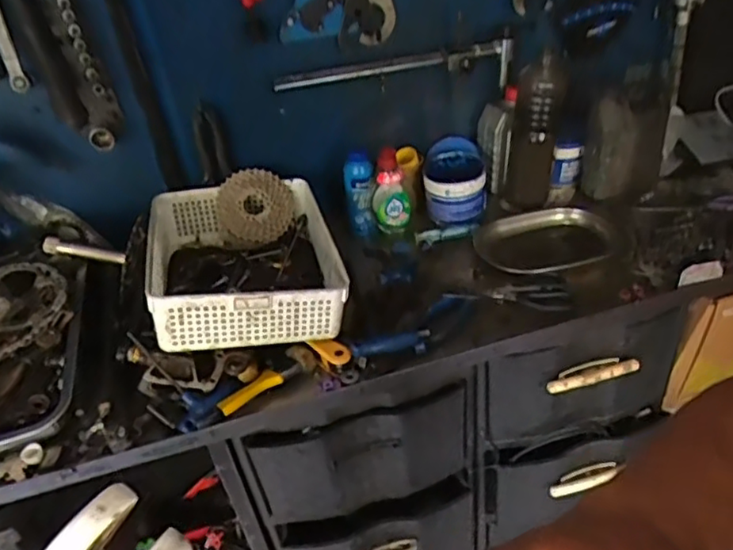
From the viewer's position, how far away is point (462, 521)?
3.183 ft

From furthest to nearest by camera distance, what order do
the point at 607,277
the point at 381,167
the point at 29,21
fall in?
the point at 381,167 → the point at 607,277 → the point at 29,21

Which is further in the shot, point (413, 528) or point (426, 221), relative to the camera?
point (426, 221)

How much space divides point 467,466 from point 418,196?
17.08 inches

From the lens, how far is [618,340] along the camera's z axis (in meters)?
0.875

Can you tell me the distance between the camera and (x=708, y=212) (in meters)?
0.979

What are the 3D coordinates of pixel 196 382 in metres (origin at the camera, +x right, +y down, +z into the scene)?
(-0.211, 0.134, 0.775)

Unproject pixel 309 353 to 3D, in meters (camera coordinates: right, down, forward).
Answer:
(-0.074, 0.102, 0.806)

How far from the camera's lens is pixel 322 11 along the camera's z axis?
0.891 metres

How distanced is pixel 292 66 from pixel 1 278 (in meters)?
0.500

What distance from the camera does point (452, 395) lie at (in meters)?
0.845

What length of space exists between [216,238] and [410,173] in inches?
13.08

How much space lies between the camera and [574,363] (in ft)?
2.905

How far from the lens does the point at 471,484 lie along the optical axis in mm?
944

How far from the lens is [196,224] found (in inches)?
39.46

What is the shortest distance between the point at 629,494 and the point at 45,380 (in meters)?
0.671

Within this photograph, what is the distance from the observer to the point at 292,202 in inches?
39.58

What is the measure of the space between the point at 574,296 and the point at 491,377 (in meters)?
0.161

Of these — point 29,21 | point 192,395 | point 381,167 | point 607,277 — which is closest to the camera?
point 29,21

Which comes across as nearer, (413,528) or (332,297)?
(332,297)

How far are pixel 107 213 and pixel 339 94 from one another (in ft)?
1.344

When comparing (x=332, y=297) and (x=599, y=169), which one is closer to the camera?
(x=332, y=297)

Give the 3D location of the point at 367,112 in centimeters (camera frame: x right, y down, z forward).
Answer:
(0.1, -26.4, 101.1)
